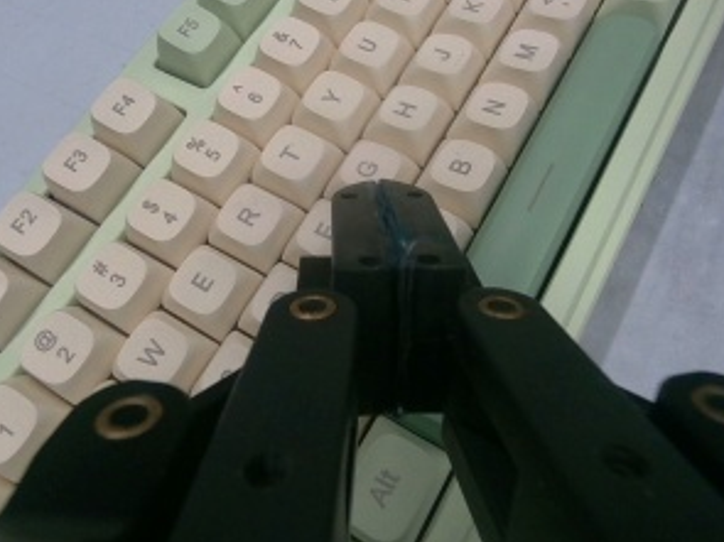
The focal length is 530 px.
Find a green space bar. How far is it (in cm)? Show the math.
Position in the image: (516, 244)
Edge pixels: (534, 135), (600, 168)
Size in pixels = √((600 − 534)² + (168 − 135)²) = 74 px
Actual size ≈ 1.7 cm
Distance = focal length × actual size / size in pixels = 530 × 1.7 / 74 = 12.2 cm
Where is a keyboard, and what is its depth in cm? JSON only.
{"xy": [484, 84], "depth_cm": 13.5}
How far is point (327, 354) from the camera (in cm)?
6.8
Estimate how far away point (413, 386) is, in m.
0.087
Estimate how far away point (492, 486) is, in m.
0.072
